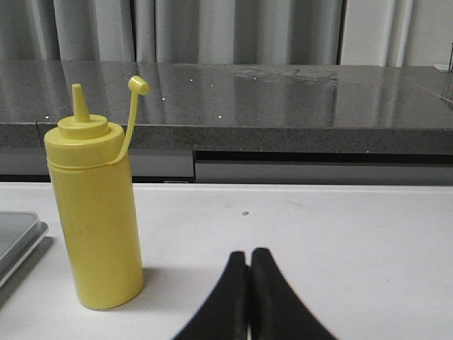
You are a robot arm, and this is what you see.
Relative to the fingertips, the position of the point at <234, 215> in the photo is higher.
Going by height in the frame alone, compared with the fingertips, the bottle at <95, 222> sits higher.
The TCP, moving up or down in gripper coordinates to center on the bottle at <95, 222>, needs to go 3 inches down.
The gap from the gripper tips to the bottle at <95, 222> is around 10 inches.
